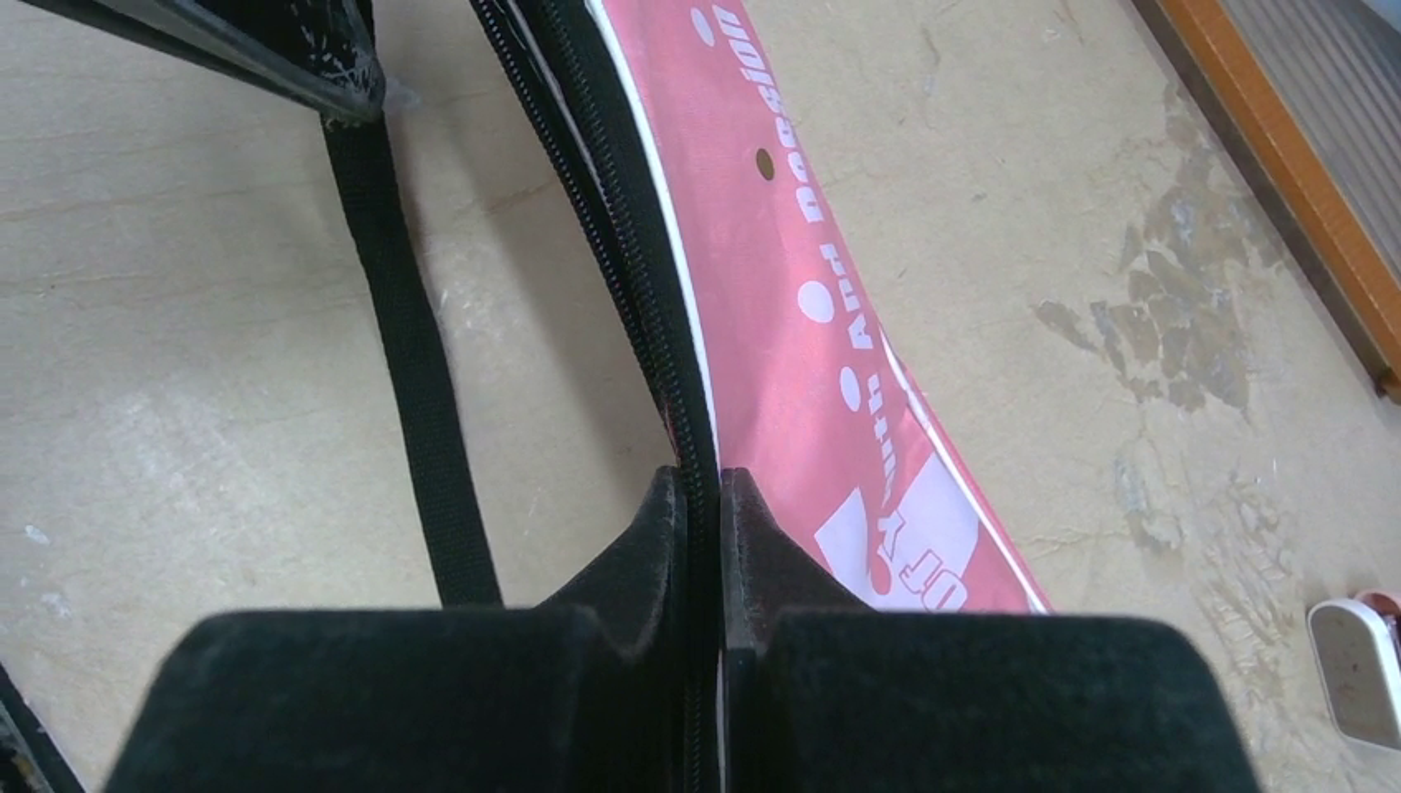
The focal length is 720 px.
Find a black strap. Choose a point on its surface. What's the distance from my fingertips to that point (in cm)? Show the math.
Where the fingertips would meet: pixel (706, 482), depth ≈ 15.0 cm
Black strap: pixel (357, 144), depth ≈ 24.3 cm
Forward = object depth - fingertip depth = 24.3 - 15.0 = 9.3 cm
Right of the fingertips ≈ -12.0 cm
Down from the fingertips ≈ -10.5 cm
Total distance = sqrt(forward^2 + right^2 + down^2) = sqrt(9.3^2 + (-12.0)^2 + (-10.5)^2) = 18.5 cm
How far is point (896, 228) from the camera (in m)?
0.290
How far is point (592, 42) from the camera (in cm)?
12.6
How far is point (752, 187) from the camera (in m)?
0.175
